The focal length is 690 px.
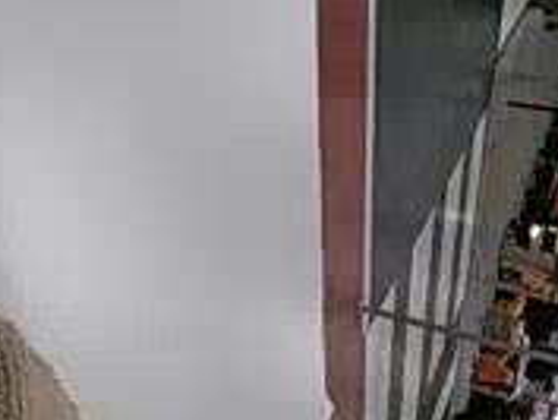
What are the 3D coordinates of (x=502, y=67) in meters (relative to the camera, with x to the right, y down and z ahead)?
(2.084, -1.326, 6.512)

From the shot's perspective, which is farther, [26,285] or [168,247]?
[168,247]

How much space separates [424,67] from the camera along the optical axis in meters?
4.084

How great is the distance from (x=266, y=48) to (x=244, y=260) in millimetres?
123

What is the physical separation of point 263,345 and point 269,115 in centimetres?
16.0

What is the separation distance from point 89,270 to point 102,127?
58mm

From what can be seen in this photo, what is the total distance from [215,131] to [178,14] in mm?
68

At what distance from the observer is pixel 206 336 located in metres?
0.382

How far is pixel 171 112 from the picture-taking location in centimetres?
30.8

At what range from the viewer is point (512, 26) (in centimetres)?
665.0

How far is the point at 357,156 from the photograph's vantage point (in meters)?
3.299

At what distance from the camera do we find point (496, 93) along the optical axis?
6441mm

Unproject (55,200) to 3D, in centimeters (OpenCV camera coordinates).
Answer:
(-8.3, -0.3, 24.9)

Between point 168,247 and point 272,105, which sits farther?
point 272,105

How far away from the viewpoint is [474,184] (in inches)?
248.80

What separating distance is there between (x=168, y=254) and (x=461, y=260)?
635.3cm

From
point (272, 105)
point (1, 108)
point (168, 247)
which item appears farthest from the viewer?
point (272, 105)

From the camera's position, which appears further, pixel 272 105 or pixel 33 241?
pixel 272 105

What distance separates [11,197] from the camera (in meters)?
0.230

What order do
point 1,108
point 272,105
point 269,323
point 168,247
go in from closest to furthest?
point 1,108, point 168,247, point 272,105, point 269,323

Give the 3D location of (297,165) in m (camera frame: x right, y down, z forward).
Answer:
(0.012, -0.029, 0.452)

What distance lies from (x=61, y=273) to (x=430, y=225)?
191.55 inches

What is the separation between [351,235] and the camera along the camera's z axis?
342.7cm
